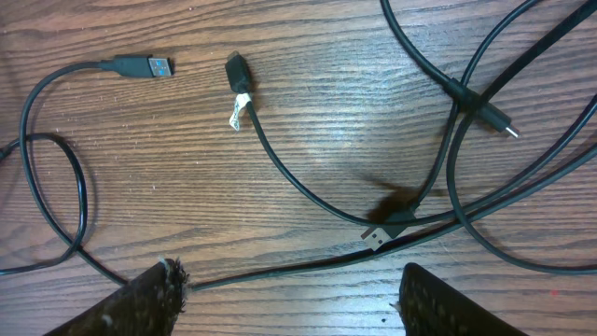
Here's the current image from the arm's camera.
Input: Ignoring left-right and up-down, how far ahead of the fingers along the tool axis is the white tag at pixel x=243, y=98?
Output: 0.101 m
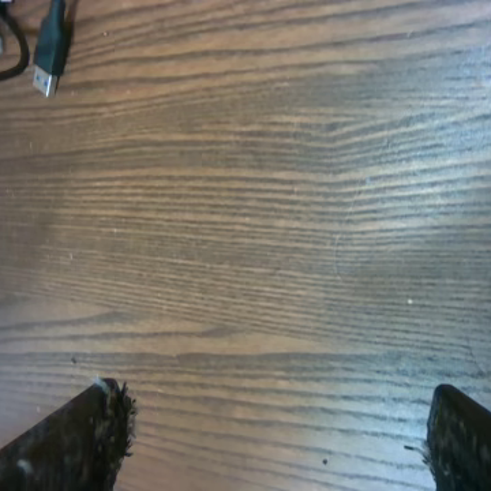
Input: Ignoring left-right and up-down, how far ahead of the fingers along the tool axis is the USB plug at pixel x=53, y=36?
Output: 0.177 m
